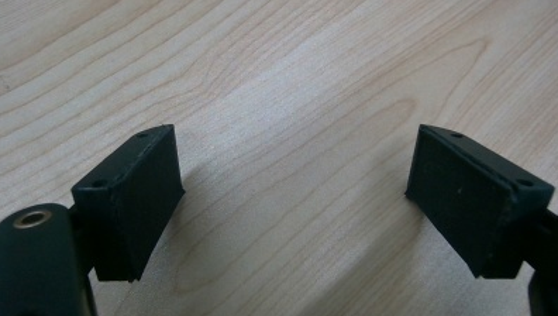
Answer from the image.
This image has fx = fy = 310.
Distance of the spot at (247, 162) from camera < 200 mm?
yep

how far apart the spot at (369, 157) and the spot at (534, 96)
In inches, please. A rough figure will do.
approx 3 in

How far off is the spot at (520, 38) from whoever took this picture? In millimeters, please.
It's 131 mm away.

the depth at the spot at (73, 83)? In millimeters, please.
Roughly 118 mm.

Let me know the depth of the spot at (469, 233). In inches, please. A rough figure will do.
It's roughly 3 in from the lens.

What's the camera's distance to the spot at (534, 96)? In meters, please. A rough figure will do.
Approximately 0.12 m.

